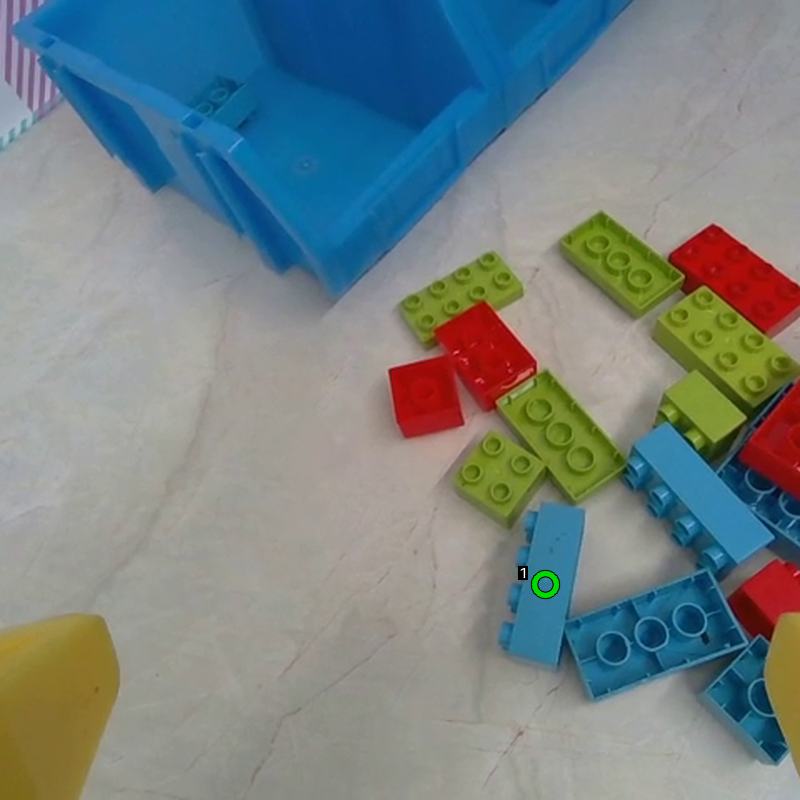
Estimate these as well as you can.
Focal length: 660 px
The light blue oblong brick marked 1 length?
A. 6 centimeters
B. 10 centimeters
A. 6 centimeters
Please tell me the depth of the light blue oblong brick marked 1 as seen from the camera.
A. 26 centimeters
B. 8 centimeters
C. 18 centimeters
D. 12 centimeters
A. 26 centimeters
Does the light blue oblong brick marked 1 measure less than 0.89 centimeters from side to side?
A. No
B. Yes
A. No
